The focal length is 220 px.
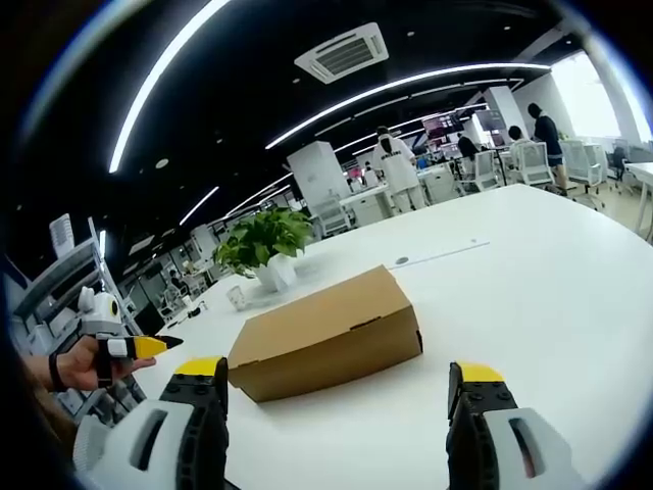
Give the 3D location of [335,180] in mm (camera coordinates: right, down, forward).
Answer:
(-60, -2215, 5463)

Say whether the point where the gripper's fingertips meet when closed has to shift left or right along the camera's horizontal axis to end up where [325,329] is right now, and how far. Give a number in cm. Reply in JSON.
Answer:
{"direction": "left", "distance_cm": 2.6}

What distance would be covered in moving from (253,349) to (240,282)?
1.085m

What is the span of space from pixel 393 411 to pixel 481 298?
237 millimetres

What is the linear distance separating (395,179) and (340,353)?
2.674 meters

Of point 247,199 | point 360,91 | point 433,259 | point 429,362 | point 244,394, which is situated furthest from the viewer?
point 247,199

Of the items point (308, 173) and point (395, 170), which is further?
point (308, 173)

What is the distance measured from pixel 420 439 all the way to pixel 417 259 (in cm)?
45.6

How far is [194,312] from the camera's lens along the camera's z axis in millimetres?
1016

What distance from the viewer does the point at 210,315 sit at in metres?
0.871

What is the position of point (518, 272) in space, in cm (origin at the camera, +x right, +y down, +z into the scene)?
(34.5, 1.7, 30.3)

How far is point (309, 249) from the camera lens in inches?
48.63

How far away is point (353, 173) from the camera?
18.538 ft

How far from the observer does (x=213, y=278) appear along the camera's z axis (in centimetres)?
488.0

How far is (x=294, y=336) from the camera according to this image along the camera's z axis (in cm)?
29.0

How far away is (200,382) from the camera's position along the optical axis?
73 mm

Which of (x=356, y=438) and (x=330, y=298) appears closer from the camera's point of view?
(x=356, y=438)

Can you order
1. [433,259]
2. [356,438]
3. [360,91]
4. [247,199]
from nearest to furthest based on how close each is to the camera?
[356,438] < [433,259] < [360,91] < [247,199]

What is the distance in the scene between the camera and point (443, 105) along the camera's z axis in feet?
14.488

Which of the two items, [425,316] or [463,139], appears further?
[463,139]

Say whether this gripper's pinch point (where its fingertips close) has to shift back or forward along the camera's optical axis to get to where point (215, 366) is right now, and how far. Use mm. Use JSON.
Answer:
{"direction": "back", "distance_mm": 40}

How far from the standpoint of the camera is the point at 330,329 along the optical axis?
10.70 inches

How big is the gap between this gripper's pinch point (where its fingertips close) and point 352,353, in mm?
150

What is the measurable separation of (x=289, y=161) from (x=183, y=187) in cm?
294.7

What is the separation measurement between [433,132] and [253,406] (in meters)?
3.608

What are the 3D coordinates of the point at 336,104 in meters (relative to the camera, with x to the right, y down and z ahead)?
(-0.023, -2.932, 3.203)

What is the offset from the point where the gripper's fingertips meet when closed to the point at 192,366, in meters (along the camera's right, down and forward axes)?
(-0.086, -0.002, -0.044)
